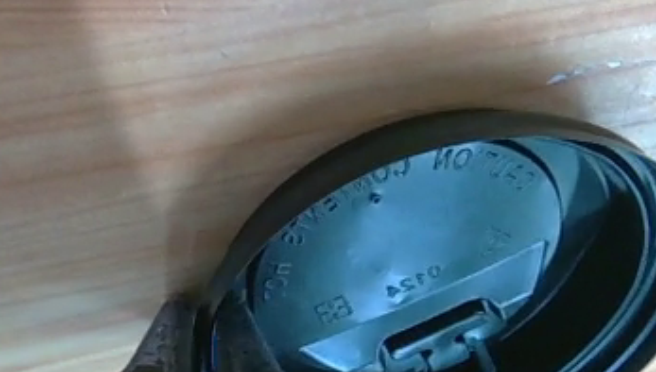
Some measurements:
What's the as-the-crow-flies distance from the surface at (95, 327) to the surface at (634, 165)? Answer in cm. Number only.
9.6
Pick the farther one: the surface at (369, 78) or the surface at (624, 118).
surface at (624, 118)
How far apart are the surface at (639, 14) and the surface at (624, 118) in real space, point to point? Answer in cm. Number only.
2.2
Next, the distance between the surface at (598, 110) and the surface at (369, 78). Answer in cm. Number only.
4.5
